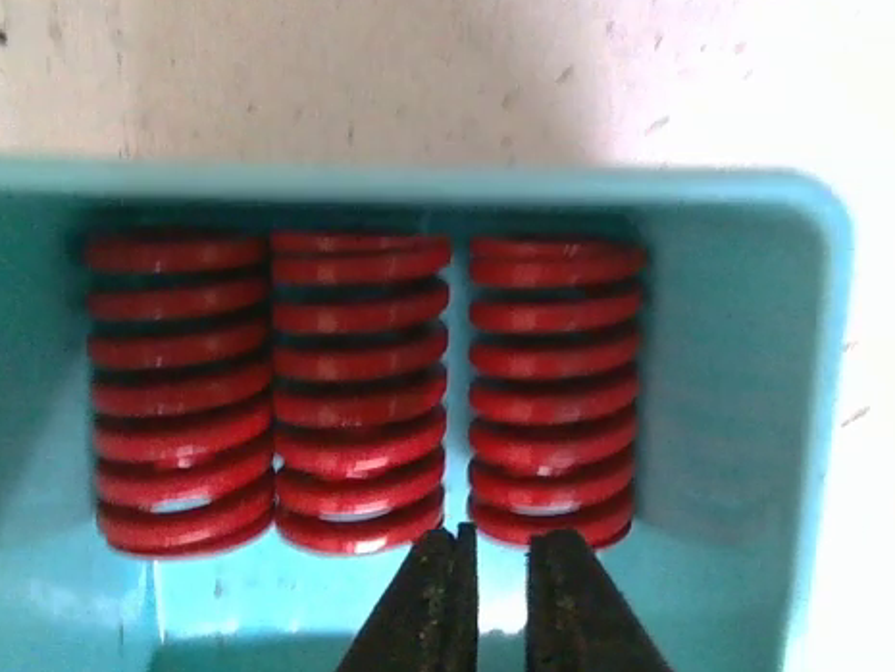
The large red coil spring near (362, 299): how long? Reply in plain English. Maybe 51 millimetres.
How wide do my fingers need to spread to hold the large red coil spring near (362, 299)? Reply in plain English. That'd be about 27 millimetres.
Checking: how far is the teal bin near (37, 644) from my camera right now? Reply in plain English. Roughly 113 millimetres from the viewpoint.
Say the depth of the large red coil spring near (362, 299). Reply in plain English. It's roughly 116 millimetres from the lens.
